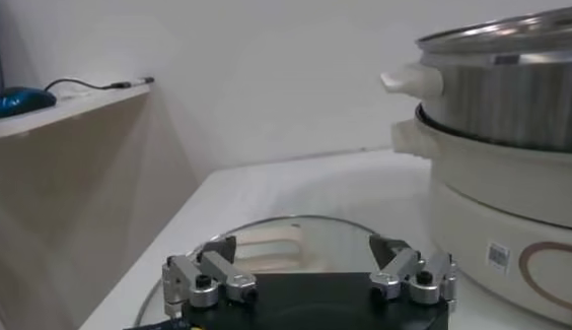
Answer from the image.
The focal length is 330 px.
Let me check the distance from pixel (60, 180) to pixel (324, 109).
[a] 94.1 centimetres
[b] 134.6 centimetres
[c] 65.7 centimetres
-> [c]
At what distance from the camera does pixel (465, 156) appear?
[a] 15.3 centimetres
[b] 8.6 centimetres
[c] 27.0 centimetres
-> [c]
Of pixel (73, 26) and pixel (60, 180), which sits deeper in the scene?
[a] pixel (73, 26)
[b] pixel (60, 180)
-> [b]
